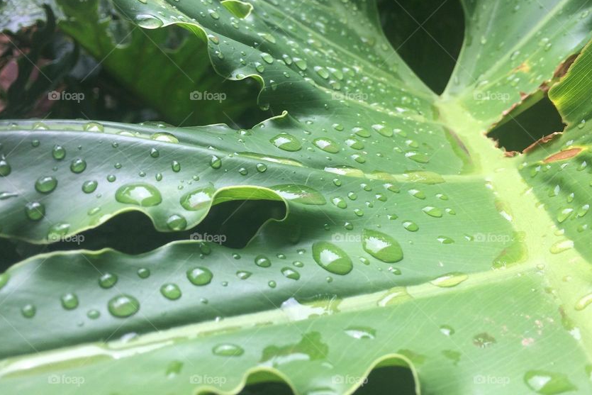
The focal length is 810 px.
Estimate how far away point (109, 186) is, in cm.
16.1
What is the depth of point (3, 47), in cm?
21.5
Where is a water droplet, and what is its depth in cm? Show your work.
Position in the image: (300, 194)
Edges: (270, 186), (326, 201)
Apparent span = √((326 − 270)² + (201 − 186)²) = 58 px
Actual span ≈ 1.2 cm
Distance from the camera = focal length × actual span / apparent span = 810 × 1.2 / 58 = 16.8 cm
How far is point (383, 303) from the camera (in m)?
0.154
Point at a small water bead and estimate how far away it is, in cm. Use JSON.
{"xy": [138, 195], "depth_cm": 15.9}
